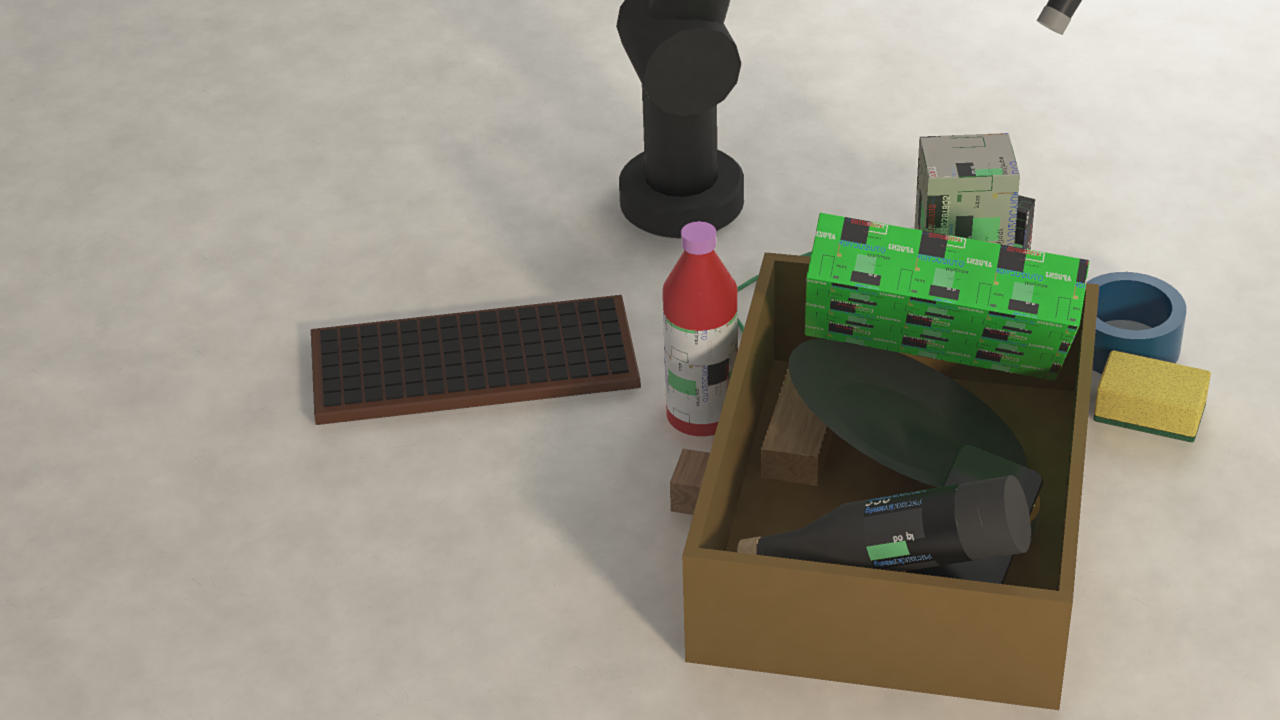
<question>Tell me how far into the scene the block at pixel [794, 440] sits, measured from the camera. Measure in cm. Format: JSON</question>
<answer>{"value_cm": 200}</answer>
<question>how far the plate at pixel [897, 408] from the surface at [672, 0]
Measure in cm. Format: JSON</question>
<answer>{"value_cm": 46}</answer>
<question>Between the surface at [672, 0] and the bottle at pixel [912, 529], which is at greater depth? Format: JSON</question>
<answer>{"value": "surface at [672, 0]"}</answer>
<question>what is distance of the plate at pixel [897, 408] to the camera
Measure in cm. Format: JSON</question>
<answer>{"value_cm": 200}</answer>
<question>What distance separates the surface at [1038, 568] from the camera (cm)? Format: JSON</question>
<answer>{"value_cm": 192}</answer>
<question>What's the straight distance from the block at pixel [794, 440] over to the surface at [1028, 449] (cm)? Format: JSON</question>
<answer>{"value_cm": 21}</answer>
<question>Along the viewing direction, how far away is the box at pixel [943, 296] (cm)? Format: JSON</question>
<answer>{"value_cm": 186}</answer>
